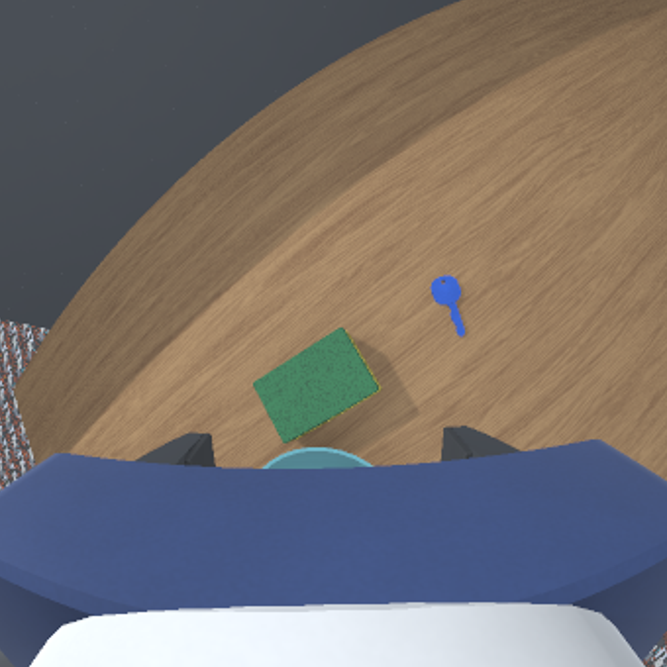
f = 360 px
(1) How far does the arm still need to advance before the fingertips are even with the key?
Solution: about 190 mm
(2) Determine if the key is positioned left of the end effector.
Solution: no
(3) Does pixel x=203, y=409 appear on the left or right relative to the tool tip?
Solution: left
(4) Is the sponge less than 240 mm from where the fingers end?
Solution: yes
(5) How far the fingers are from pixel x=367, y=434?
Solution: about 196 mm
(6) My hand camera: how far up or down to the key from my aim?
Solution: up 49 mm
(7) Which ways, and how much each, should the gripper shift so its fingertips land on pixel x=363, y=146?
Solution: right 42 mm, up 215 mm, forward 261 mm
